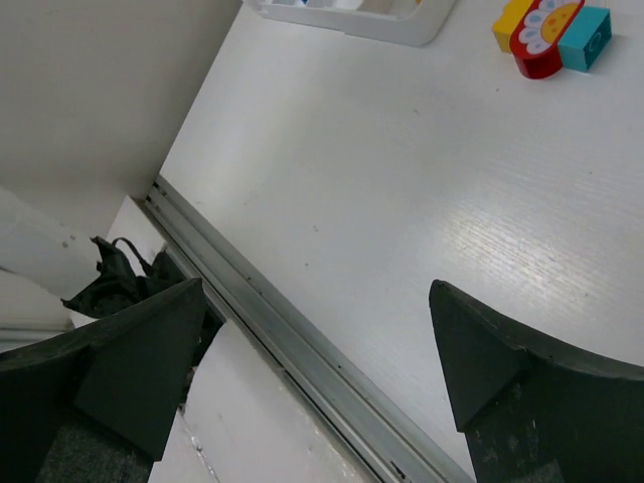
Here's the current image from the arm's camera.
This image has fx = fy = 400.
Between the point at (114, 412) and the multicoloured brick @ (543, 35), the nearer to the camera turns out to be the point at (114, 412).
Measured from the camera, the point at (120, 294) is 17.6 inches away.
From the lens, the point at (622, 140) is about 10.9 inches away.
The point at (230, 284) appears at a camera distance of 20.1 inches.
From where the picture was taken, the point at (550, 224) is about 11.6 inches away.
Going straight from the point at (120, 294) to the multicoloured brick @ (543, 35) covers 19.0 inches.
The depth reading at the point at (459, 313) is 4.6 inches.
